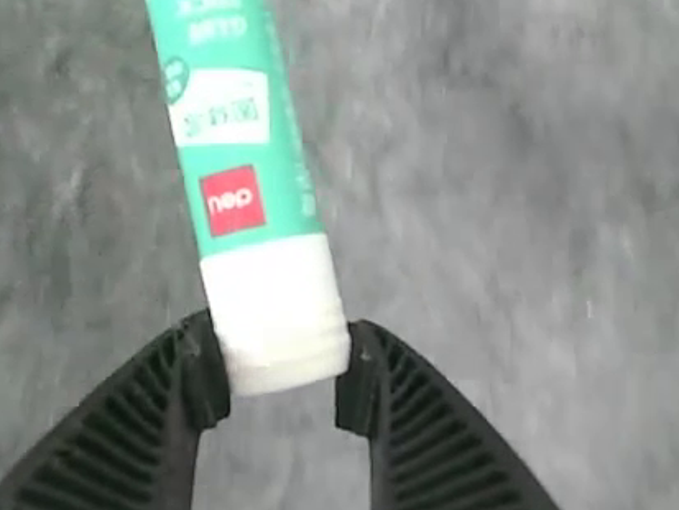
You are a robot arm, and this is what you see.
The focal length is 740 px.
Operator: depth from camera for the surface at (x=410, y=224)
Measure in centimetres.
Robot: 21.4 centimetres
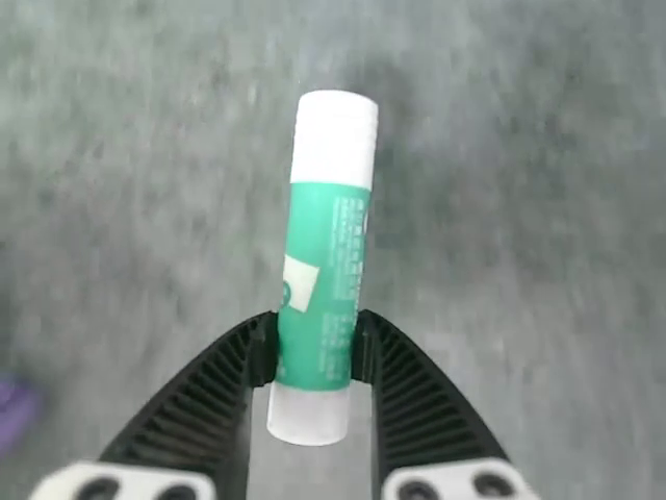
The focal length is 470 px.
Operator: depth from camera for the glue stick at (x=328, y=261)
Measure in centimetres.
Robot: 11.8 centimetres
